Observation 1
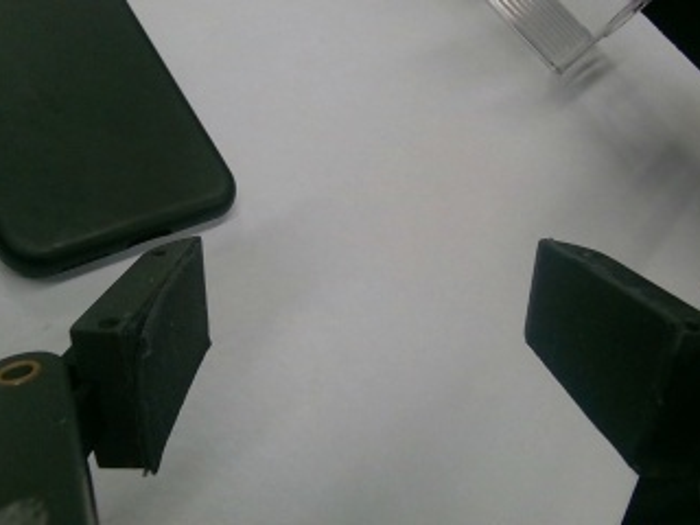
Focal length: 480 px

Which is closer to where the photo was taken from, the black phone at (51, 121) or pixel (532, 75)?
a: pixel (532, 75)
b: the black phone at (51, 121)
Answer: b
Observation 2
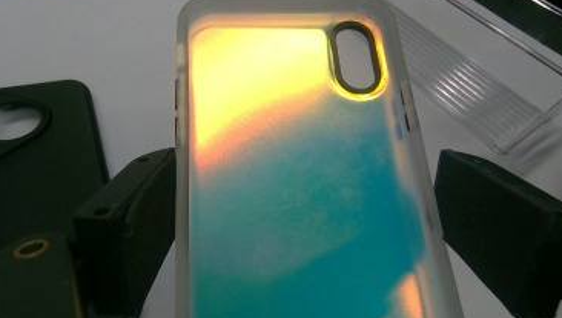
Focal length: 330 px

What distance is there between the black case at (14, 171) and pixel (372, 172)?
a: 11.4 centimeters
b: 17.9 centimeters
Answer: b
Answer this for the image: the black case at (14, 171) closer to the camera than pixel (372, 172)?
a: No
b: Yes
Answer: a
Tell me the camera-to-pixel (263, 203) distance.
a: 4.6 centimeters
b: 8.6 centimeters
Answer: b
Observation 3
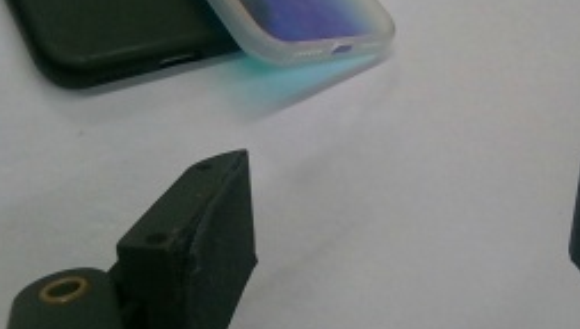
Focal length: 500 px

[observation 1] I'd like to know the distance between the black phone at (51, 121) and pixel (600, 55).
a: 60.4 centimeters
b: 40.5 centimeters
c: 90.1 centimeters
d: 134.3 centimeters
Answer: b
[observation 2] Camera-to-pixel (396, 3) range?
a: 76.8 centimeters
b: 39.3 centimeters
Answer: b
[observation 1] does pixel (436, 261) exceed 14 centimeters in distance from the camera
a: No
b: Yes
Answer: b
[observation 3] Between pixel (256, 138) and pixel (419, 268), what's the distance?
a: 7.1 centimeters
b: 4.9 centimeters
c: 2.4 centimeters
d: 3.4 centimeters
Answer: a
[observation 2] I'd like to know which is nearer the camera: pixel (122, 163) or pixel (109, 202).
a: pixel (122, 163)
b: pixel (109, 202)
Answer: b
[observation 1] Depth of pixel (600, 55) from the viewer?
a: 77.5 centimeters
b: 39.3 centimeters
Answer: b
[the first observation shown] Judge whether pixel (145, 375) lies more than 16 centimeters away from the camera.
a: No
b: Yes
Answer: a
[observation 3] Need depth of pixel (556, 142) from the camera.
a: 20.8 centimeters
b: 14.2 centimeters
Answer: a
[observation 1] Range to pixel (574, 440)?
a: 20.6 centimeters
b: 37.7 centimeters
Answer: a
